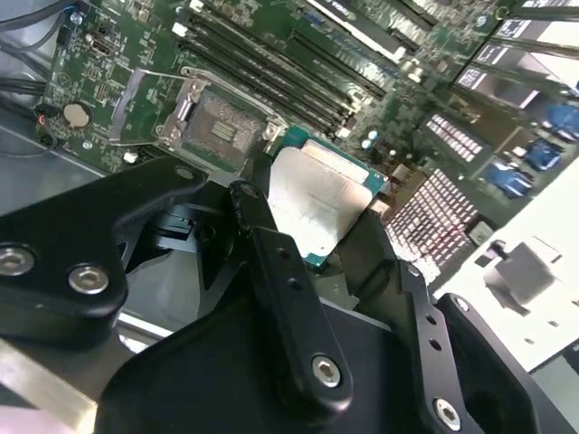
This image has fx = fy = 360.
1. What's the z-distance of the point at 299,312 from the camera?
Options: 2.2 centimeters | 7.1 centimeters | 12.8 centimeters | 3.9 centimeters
7.1 centimeters
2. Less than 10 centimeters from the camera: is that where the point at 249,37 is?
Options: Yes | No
No
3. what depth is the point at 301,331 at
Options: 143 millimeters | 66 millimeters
66 millimeters
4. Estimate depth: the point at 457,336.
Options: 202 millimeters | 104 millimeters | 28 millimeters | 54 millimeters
104 millimeters
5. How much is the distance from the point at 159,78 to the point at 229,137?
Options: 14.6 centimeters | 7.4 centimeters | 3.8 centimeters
7.4 centimeters
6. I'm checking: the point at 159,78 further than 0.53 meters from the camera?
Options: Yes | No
No
